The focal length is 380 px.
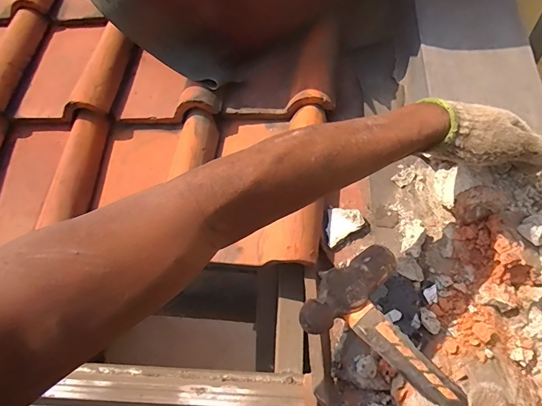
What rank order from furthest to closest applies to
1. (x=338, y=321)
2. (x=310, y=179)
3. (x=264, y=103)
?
(x=264, y=103) > (x=338, y=321) > (x=310, y=179)

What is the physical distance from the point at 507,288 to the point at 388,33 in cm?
43.3

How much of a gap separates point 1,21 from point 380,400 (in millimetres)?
925

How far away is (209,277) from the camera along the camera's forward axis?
1.145 meters

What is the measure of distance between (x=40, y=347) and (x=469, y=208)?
1.504ft

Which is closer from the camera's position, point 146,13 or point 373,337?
point 373,337

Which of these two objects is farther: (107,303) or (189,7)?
(189,7)

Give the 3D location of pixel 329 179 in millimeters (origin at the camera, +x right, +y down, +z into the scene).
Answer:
(49, -19, 310)

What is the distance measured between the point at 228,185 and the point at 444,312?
1.115ft

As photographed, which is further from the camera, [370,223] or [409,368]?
[370,223]

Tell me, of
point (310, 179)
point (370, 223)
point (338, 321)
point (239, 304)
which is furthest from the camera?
point (239, 304)

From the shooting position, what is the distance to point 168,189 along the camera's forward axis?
26.4 centimetres

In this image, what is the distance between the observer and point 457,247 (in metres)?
0.478

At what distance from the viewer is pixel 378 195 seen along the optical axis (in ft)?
1.770

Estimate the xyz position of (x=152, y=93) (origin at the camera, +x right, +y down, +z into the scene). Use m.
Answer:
(-0.206, -0.189, 0.652)

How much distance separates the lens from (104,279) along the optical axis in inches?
8.60

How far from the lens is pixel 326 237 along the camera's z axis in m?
0.533

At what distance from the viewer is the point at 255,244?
52.9 centimetres

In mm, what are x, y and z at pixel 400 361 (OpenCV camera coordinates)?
(117, 143, 340)

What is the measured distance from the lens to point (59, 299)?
20.3 cm

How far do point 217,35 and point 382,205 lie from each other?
1.143 feet

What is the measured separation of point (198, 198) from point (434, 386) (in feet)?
0.850

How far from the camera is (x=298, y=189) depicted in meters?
0.295
